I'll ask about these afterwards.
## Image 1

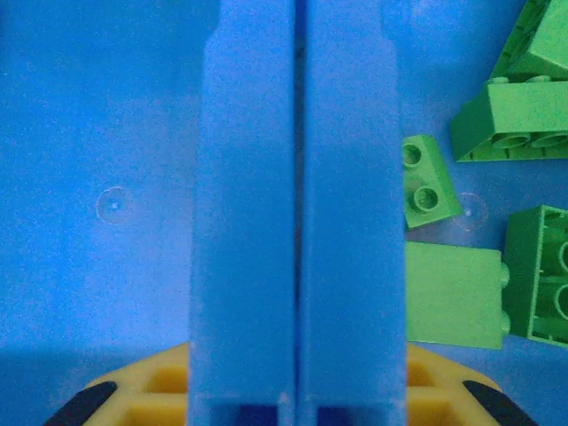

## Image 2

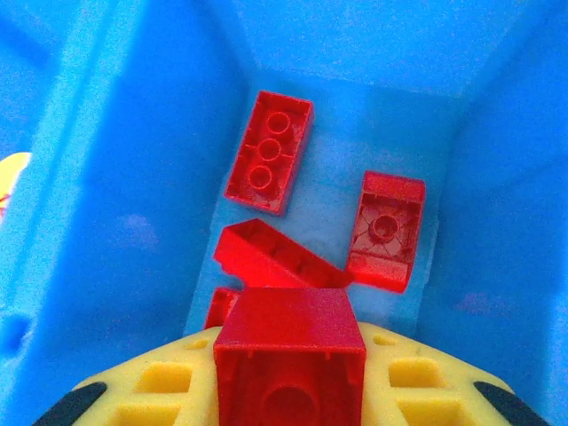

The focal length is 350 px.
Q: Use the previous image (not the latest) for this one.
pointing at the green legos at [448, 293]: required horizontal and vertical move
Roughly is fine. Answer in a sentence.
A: Along its own axes, the gripper should go toward the green legos at [448, 293] by 5 centimetres to the right and 0 centimetres up.
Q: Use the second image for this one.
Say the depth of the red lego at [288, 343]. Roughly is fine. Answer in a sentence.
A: The range from the camera to the red lego at [288, 343] is 6 centimetres.
